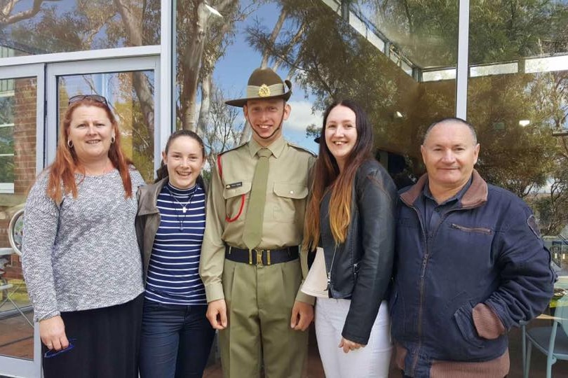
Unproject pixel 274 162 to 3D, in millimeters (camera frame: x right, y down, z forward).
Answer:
(-44, -122, 1991)

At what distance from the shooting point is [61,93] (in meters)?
2.95

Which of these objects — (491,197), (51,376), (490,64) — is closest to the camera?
(491,197)

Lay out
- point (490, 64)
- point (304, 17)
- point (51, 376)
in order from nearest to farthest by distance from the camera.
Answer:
point (51, 376) → point (490, 64) → point (304, 17)

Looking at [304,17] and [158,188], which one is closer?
[158,188]

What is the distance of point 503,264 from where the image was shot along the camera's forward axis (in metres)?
1.39

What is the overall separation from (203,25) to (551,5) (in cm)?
239

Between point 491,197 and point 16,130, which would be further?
point 16,130

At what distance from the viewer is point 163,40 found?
2.77 meters

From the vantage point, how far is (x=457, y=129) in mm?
1452

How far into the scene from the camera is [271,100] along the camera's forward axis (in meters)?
1.95

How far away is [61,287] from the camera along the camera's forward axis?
1.68 metres

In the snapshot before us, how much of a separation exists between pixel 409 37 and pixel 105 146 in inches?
110

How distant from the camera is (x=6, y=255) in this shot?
10.4ft

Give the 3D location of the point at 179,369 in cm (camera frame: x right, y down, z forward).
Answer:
(-48, 83, 198)

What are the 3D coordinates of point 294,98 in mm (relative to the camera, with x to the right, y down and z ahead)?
(84, -748, 3549)

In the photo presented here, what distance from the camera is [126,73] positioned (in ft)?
9.42

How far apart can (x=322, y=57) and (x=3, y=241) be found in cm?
294

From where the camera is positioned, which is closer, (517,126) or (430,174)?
(430,174)

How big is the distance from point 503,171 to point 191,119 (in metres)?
2.24

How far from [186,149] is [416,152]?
6.15ft

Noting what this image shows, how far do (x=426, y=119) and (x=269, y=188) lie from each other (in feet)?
5.82

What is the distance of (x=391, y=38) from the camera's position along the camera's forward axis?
3760 mm
